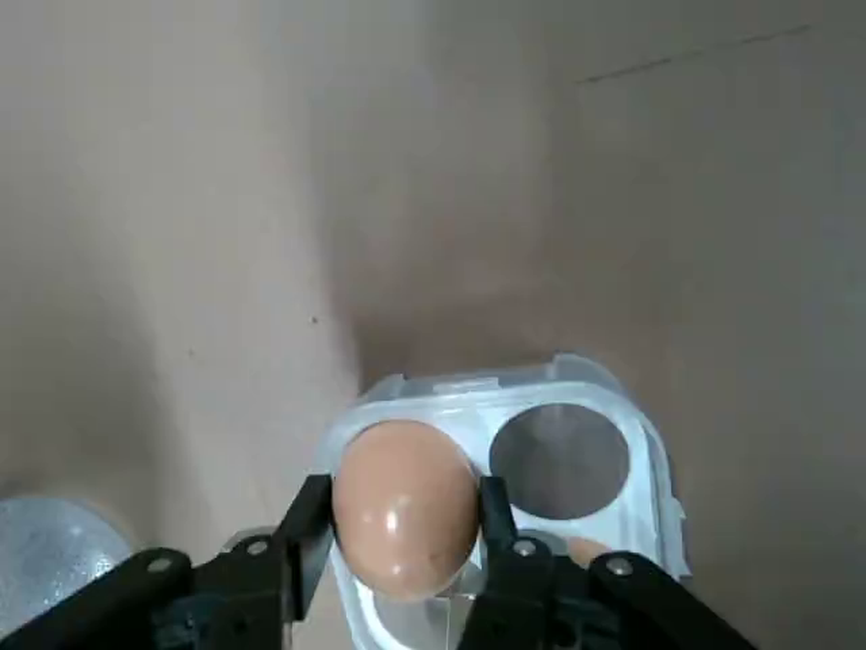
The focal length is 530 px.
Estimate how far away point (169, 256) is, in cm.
18.7
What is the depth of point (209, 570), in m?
0.102
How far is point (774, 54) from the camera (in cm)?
14.4
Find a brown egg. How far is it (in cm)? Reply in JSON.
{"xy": [403, 508], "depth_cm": 13.1}
